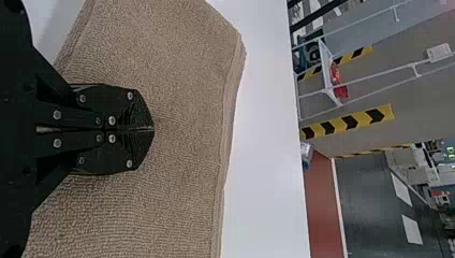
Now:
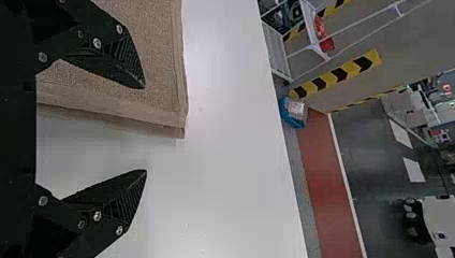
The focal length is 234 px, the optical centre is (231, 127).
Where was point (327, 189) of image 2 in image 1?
[323, 238]
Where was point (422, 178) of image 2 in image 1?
[419, 240]
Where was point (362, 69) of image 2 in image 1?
[373, 120]
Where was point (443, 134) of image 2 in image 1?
[443, 196]
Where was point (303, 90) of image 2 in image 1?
[311, 131]
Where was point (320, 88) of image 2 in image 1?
[328, 132]
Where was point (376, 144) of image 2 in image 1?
[375, 197]
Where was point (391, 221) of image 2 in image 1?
out of view
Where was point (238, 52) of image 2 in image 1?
[269, 95]
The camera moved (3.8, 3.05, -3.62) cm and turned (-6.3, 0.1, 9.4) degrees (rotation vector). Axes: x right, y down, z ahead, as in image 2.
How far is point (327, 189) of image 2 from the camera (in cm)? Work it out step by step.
In image 1: (323, 238)
Lens distortion: small
With the camera's turn undone = (323, 238) rotated by (6.3, -0.1, -9.4) degrees = (333, 192)
Disparity in x = 333 - 327 = 6 px, too small to triangulate
Depth by eye: about 230.1 cm
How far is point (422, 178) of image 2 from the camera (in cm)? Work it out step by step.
In image 1: (419, 240)
Lens distortion: small
With the camera's turn undone = (419, 240) rotated by (6.3, -0.1, -9.4) degrees = (424, 179)
Disparity in x = 424 - 422 = 2 px, too small to triangulate
Depth by eye: about 638.9 cm
